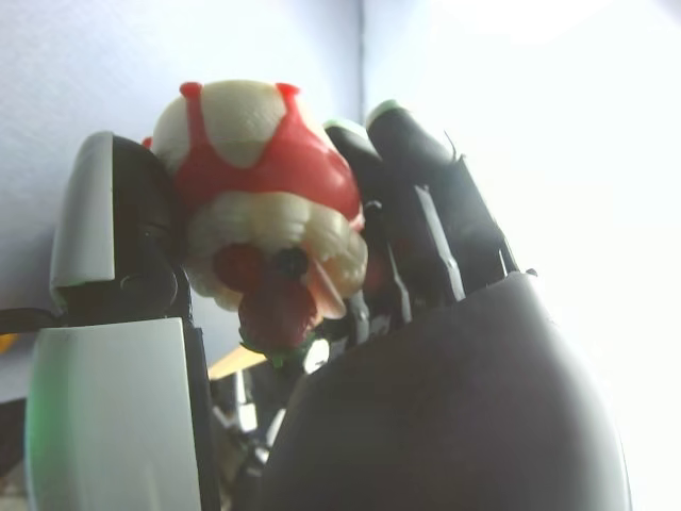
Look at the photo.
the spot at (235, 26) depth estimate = 221 millimetres
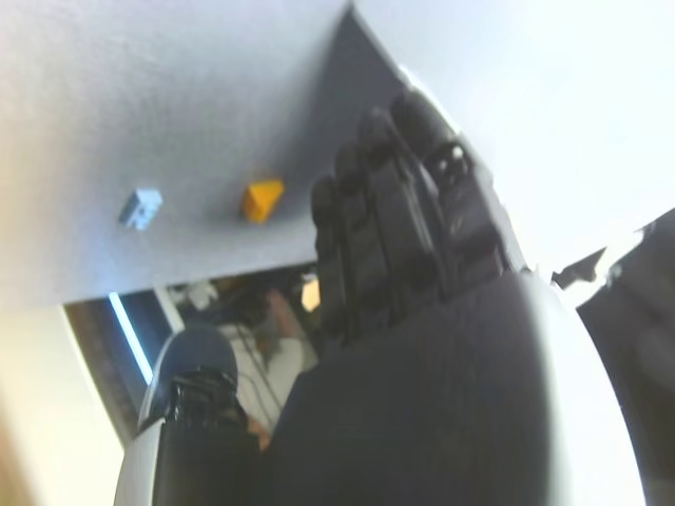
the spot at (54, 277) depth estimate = 265 millimetres
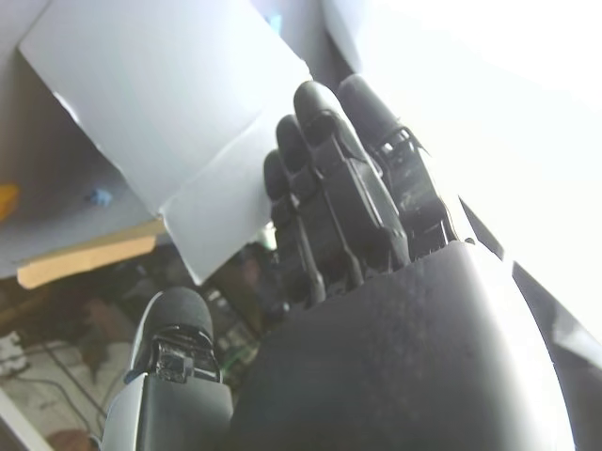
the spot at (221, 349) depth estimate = 2218 millimetres
